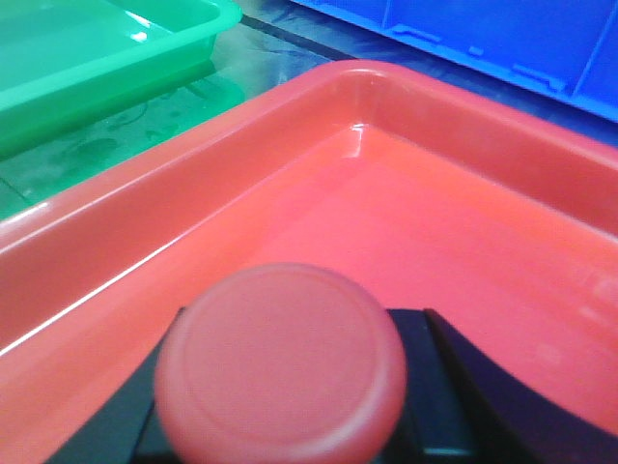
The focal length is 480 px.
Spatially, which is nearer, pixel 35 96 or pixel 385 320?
pixel 385 320

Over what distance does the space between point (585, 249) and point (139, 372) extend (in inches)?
7.62

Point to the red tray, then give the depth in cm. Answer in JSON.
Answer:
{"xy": [435, 221], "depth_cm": 21.7}

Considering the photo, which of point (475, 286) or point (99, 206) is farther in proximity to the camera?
point (475, 286)

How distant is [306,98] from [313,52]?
0.120m

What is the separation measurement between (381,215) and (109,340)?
0.123 metres

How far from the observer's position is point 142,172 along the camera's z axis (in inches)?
7.22

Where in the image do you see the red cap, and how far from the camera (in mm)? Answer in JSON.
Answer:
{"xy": [281, 362], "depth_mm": 68}

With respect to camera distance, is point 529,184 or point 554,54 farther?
point 554,54

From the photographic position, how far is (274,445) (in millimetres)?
60

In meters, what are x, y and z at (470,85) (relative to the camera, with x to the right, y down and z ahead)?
(0.106, -0.087, 0.317)

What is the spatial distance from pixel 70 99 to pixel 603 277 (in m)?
0.257

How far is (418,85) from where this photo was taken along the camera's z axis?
0.816 ft

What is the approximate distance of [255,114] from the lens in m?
0.220

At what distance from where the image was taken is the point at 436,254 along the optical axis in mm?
203

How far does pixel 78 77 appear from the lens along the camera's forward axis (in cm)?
23.5

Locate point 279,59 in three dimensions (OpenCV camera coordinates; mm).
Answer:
(-21, -110, 333)

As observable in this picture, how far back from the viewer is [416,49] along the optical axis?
0.349m

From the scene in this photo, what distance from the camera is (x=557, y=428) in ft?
0.215
